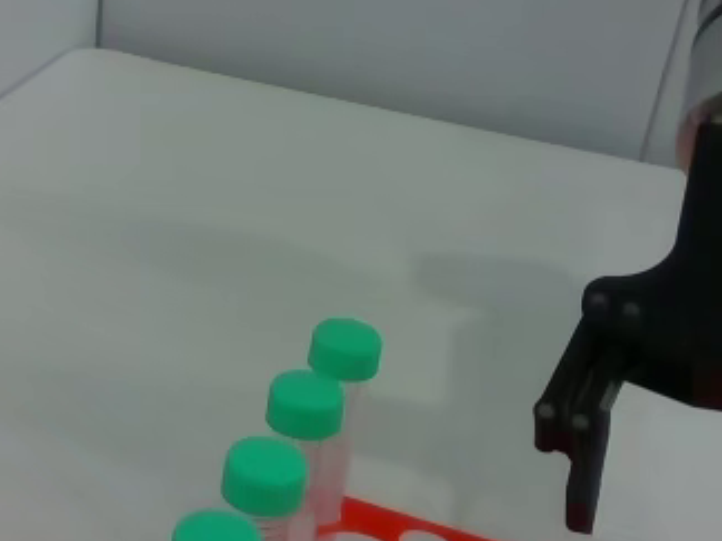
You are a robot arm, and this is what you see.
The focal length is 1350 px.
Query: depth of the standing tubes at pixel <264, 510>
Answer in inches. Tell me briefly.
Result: Measured from the camera, the standing tubes at pixel <264, 510> is 13.0in away.
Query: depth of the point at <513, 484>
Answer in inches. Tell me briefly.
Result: Measured from the camera, the point at <513, 484> is 21.9in away.
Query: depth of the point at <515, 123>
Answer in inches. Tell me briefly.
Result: Measured from the camera, the point at <515, 123> is 36.9in away.
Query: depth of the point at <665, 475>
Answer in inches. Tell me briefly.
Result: Measured from the camera, the point at <665, 475> is 22.9in away.
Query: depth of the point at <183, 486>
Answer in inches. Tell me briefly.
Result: Measured from the camera, the point at <183, 486> is 20.2in away.
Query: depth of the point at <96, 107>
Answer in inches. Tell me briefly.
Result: Measured from the camera, the point at <96, 107> is 33.1in away.
